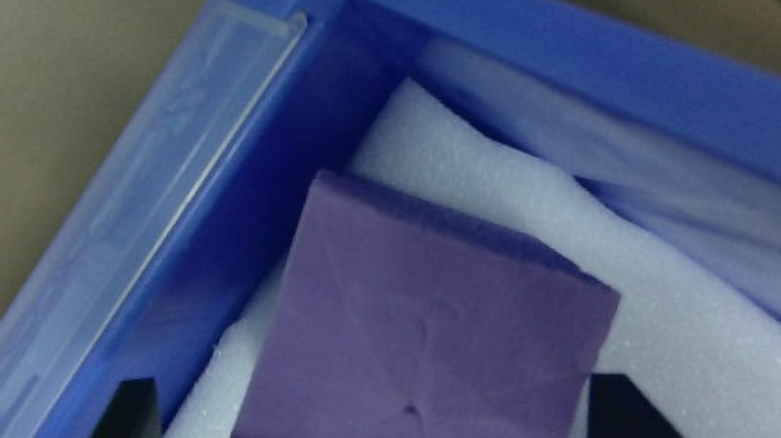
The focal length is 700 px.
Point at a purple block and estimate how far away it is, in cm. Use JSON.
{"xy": [425, 361], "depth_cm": 12.8}
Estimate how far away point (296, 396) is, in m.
0.130
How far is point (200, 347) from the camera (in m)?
0.188
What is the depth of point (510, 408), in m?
0.127
